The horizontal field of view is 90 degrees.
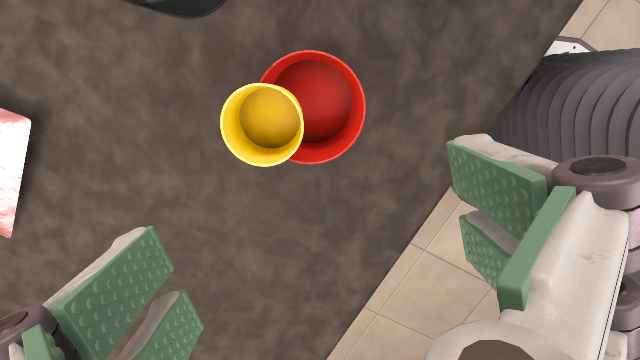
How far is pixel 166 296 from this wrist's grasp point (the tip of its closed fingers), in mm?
62

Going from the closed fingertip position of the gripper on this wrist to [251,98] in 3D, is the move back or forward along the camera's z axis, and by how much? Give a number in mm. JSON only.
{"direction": "forward", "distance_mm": 291}

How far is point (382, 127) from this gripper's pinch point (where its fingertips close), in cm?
46.4

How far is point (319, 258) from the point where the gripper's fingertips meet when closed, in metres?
0.532

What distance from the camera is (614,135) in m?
0.546

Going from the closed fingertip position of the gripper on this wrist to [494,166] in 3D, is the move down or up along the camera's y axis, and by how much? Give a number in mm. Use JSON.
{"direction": "up", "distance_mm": 28}

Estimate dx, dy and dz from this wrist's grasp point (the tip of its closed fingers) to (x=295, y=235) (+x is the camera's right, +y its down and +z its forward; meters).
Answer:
(-0.045, 0.083, 0.499)

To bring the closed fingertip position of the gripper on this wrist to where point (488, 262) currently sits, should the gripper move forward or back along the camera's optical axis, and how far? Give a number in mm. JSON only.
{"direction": "back", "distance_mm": 18}

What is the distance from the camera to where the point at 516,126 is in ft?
2.744

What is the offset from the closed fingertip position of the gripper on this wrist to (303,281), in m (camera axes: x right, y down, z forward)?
(-0.031, 0.183, 0.532)

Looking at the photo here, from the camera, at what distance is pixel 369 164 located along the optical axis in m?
0.583

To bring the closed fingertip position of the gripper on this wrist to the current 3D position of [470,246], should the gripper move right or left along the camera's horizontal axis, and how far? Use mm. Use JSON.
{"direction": "right", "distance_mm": 58}

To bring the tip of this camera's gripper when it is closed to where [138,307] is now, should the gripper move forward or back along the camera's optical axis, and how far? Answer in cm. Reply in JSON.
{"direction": "back", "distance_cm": 2.2}

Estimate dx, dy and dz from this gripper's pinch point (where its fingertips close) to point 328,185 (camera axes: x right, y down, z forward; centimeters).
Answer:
(1.8, -1.4, 46.8)

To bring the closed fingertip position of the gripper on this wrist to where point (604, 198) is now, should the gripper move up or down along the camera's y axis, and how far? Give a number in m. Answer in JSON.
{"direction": "up", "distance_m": 0.021}

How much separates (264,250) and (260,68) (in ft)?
1.112

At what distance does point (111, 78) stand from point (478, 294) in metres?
1.654

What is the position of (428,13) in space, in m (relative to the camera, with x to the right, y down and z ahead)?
(0.170, -0.261, 0.507)

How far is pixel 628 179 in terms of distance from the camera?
60mm

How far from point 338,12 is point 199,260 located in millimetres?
518
